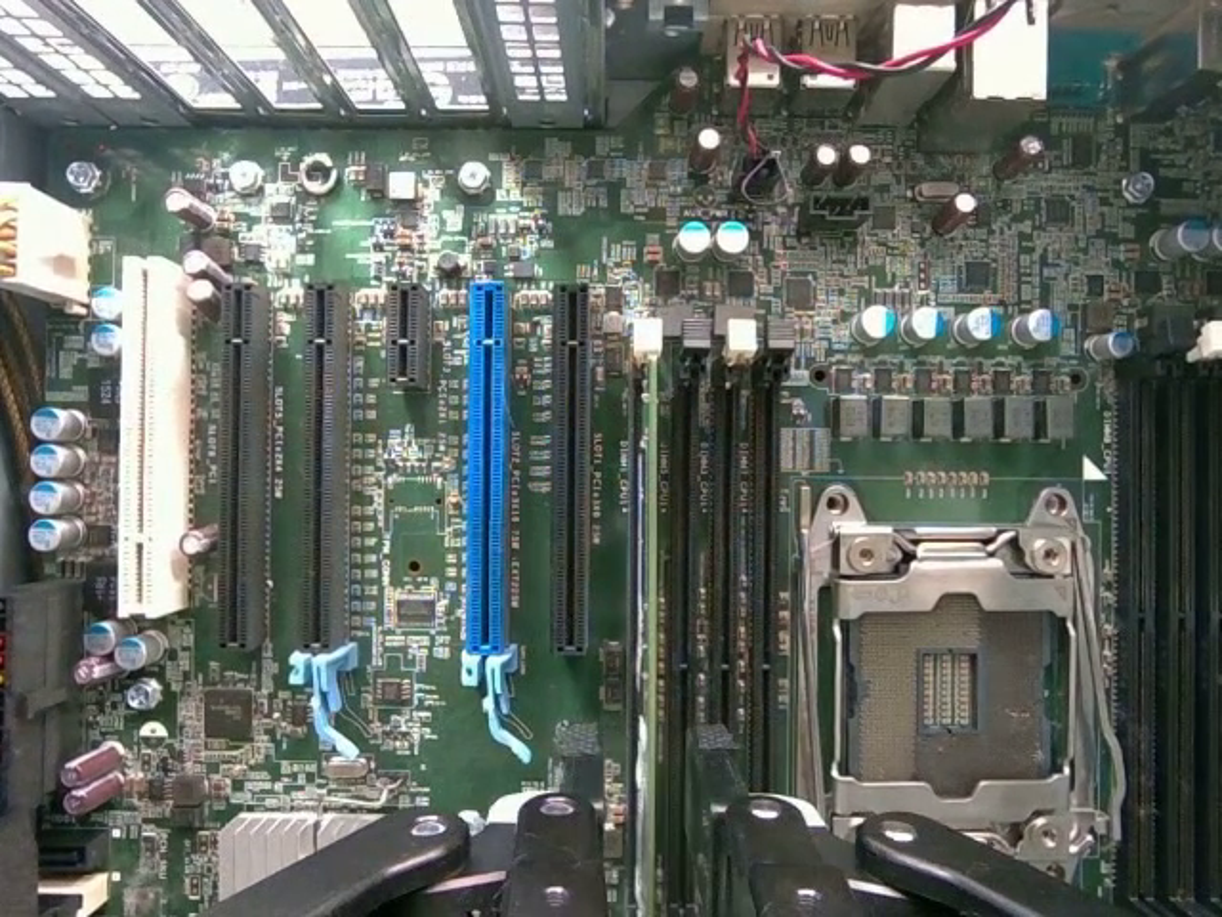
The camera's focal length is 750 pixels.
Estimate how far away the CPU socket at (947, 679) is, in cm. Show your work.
Real size ≈ 7.8 cm
Endpoints: (794, 677), (1101, 682)
Apparent size = √((1101 - 794)² + (682 - 677)²) = 307 px
Distance from the camera = focal length × real size / apparent size = 750 × 7.8 / 307 = 19.1 cm
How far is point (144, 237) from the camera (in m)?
0.194
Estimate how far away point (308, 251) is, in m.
0.194
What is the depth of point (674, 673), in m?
0.191
